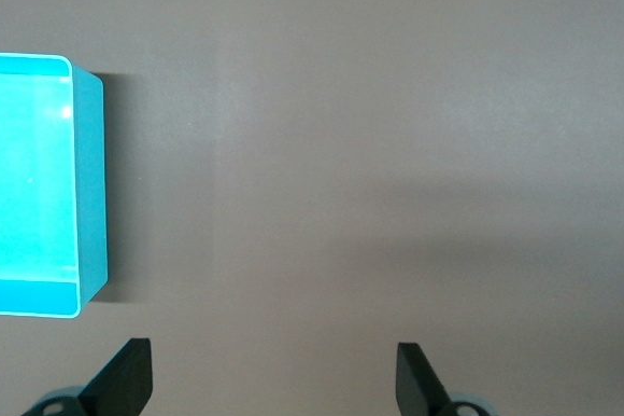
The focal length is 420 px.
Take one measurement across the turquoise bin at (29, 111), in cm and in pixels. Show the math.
True size ≈ 32.3 cm
Edges: (30, 54), (30, 315)
Size in the image = 315 − 54 = 261 px
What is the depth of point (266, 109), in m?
0.586
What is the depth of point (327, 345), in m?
0.640
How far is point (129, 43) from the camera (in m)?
0.572
